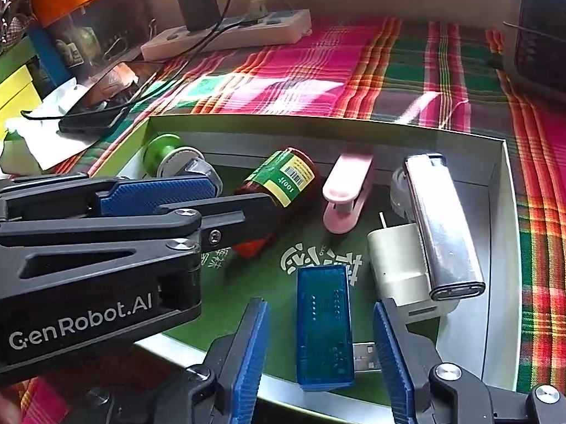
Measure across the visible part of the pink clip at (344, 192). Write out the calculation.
Actual size ~ 4.5 cm
Opposite edges: (328, 230), (361, 154)
Size in pixels = sqrt((361 - 328)**2 + (230 - 154)**2) = 83 px
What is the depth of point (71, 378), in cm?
13.8
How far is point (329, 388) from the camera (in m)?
0.121
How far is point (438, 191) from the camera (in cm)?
14.7
